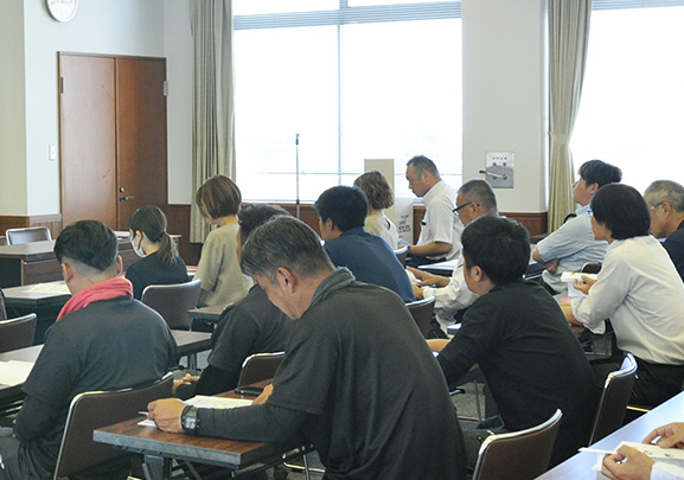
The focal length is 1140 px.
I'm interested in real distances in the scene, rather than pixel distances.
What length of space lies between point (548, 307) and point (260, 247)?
1.06 m

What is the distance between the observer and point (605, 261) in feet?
15.2

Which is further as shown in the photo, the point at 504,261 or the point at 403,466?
the point at 504,261

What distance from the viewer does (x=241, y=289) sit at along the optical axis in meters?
6.02

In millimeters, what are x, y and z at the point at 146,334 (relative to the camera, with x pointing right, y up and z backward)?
(-621, -301, -3602)

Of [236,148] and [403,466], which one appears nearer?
[403,466]

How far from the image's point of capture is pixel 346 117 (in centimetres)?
1033

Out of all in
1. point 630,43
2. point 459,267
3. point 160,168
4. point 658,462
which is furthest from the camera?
point 160,168

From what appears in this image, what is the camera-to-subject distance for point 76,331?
345 cm

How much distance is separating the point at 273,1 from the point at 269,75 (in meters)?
0.68

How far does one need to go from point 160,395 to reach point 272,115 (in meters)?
7.28

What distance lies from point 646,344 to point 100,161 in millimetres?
6627

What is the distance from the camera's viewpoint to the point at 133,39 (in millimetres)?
10495

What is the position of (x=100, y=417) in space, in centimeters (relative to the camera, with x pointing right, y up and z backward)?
(-72, -53, -336)

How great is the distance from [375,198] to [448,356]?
3.32m

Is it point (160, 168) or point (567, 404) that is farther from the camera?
point (160, 168)

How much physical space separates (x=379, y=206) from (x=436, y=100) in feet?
10.4

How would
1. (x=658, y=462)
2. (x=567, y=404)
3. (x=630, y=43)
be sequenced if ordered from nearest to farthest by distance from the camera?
(x=658, y=462)
(x=567, y=404)
(x=630, y=43)

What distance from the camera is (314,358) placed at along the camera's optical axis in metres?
2.88

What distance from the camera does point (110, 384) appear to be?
353 centimetres

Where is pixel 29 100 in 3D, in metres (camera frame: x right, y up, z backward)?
(-2.58, 1.15, -9.28)

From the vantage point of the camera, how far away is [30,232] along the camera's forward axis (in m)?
8.27

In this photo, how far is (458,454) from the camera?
298 centimetres
